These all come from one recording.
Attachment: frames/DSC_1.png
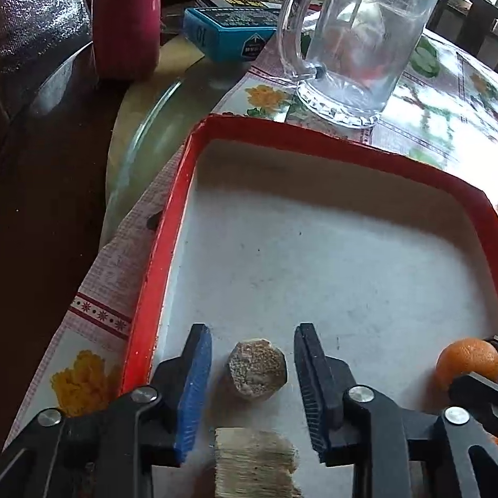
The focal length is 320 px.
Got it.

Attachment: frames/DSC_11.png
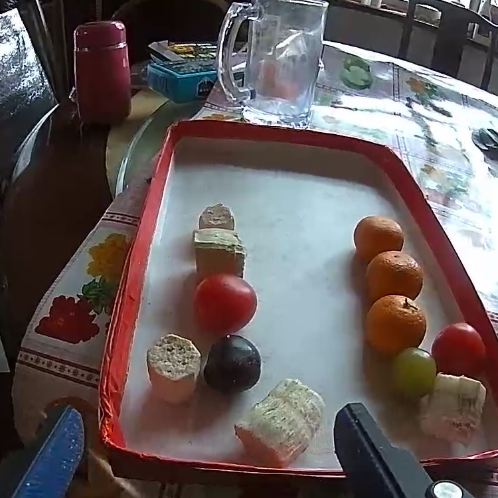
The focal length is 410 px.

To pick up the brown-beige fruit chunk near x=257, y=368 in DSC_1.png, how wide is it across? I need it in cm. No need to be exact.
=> roughly 2 cm
